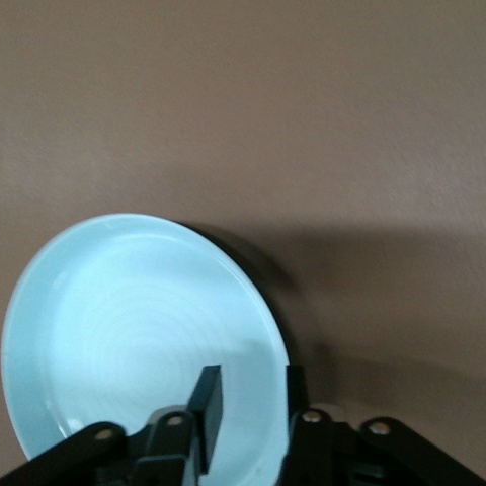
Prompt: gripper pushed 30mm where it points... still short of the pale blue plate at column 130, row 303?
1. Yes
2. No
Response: 1

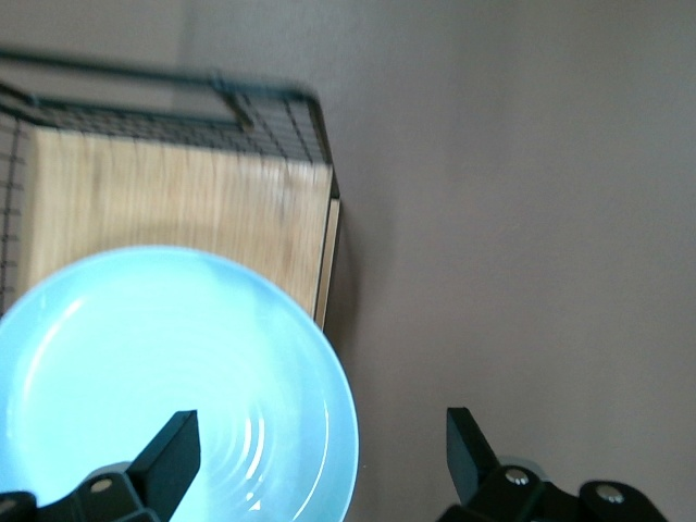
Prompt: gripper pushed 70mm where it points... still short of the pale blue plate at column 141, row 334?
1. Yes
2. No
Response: 2

